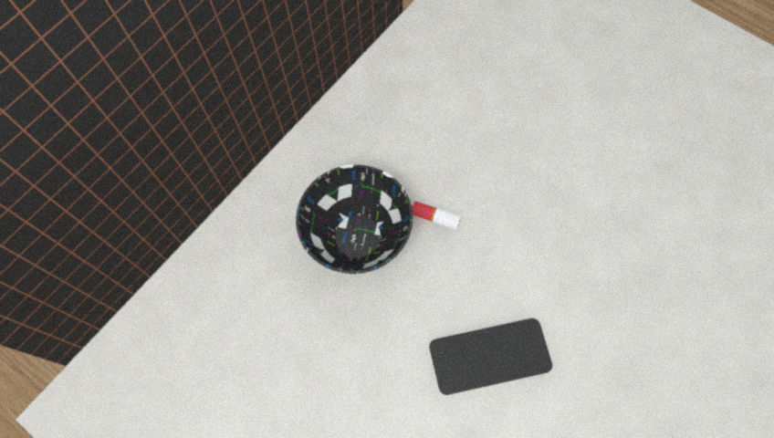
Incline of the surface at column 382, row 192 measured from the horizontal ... 60°
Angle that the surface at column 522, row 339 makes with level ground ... 0°
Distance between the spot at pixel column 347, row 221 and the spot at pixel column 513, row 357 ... 11.7 inches
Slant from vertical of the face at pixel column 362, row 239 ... 90°
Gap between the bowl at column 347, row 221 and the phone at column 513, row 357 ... 4.8 inches
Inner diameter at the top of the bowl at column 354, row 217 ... 5.8 inches
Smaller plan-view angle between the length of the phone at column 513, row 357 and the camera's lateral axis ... 12°
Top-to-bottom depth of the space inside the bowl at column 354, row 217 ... 2.8 inches
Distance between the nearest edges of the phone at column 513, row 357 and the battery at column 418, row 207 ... 5.7 inches
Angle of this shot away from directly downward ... 22°
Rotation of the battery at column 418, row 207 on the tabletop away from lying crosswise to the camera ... 20°
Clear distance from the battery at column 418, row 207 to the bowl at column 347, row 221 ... 1.3 inches
